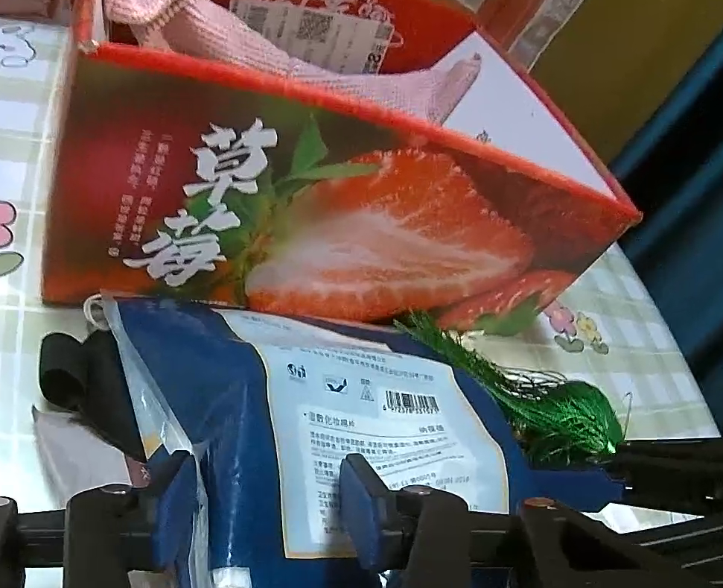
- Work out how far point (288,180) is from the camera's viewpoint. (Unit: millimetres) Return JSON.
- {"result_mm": 203}
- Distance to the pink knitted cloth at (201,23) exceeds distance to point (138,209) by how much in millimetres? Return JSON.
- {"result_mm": 88}
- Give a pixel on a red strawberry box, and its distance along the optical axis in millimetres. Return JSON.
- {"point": [327, 224], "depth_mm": 228}
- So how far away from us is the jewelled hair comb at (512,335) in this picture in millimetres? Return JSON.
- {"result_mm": null}
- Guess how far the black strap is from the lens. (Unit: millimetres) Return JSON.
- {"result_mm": 180}
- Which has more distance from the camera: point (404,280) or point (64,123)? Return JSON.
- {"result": "point (404,280)"}
